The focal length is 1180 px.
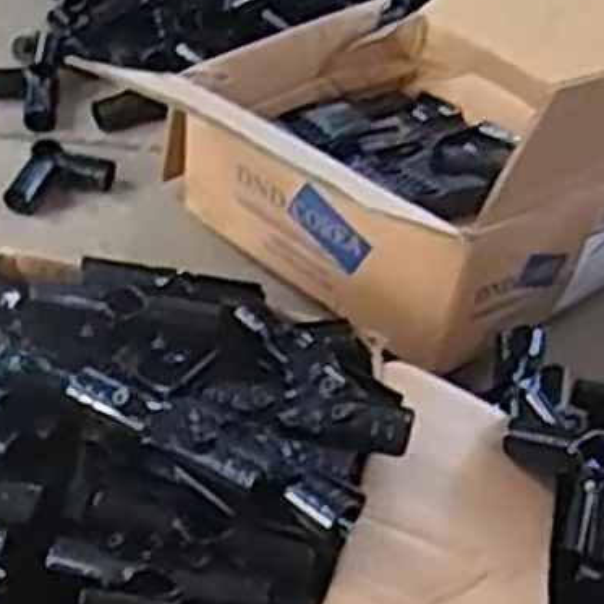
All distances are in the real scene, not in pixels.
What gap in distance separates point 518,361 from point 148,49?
539 mm

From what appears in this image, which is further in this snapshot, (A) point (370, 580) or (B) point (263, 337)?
(B) point (263, 337)

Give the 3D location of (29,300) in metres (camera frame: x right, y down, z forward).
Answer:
(-0.189, -0.001, 0.816)

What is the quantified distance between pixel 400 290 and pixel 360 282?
0.142 feet

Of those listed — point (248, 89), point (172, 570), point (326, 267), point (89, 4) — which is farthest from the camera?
point (89, 4)

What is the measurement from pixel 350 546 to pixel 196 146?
0.477 m

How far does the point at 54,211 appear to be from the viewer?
111.4 cm

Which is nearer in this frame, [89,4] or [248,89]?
[248,89]

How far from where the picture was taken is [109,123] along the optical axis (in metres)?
1.191

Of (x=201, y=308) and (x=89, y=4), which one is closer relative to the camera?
(x=201, y=308)

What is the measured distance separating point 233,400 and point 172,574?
0.125 m

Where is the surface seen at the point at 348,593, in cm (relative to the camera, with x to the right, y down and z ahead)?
(2.8, 17.3, 70.7)

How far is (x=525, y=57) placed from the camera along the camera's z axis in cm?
118.0

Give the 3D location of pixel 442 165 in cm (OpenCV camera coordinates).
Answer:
(12.8, -12.4, 107.8)

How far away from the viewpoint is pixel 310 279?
102.1 centimetres

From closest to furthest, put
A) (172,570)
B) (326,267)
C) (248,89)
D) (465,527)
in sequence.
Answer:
(172,570)
(465,527)
(326,267)
(248,89)

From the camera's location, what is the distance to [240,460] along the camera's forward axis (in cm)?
68.1

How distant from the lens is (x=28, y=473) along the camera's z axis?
0.704 metres

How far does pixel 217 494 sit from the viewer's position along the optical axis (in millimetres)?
684

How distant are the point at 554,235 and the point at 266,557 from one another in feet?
1.287

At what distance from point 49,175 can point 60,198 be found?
0.104 feet

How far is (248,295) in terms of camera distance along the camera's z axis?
833mm

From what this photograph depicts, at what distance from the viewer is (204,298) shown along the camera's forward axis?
81.2 centimetres
